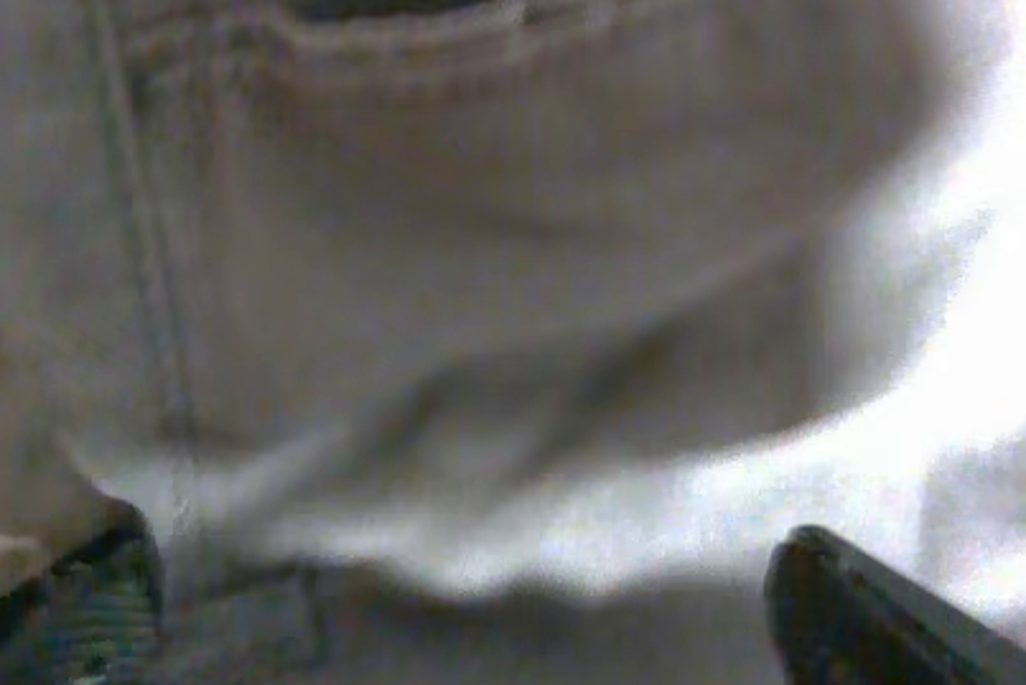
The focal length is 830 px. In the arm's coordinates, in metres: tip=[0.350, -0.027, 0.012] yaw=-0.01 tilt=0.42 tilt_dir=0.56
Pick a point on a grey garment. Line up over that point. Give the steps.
Grey garment: pixel (365, 202)
Going straight down, the gripper lands at: (392, 474)
Offset right in the picture ~ -0.003 m
Offset up in the picture ~ 0.040 m
Picture right, in the arm's axes = (cos(yaw), sin(yaw)) = (cos(-0.01), sin(-0.01)) = (1.000, -0.010)
Picture up, in the arm's axes = (-sin(yaw), cos(yaw)) = (0.010, 1.000)
Move = offset right * picture right + offset up * picture up = -0.003 * (1.000, -0.010) + 0.040 * (0.010, 1.000) = (-0.003, 0.040) m
Target = tip + move = (0.350, -0.027) + (-0.003, 0.040) = (0.347, 0.013) m
Length of the move = sqrt((-0.003)**2 + 0.040**2) = 0.040 m
Lined up already (within 0.02 m)? 0.040 >= 0.02, so no
